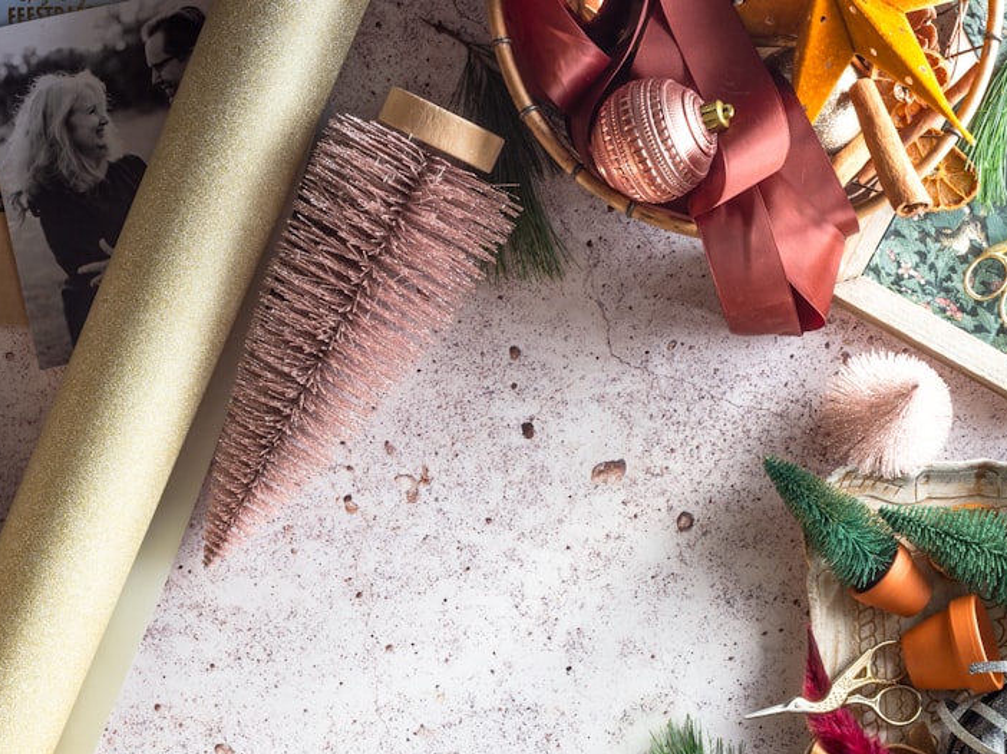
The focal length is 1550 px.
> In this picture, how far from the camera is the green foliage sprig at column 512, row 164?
0.769 meters.
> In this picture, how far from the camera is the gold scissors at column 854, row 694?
0.767 meters.
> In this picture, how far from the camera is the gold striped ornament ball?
0.662 meters.
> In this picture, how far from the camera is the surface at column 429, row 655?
0.788 meters.
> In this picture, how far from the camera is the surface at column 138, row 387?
0.699 meters.
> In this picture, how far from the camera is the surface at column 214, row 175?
0.699 meters.
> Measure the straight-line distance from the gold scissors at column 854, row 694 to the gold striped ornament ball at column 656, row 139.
0.298 meters.
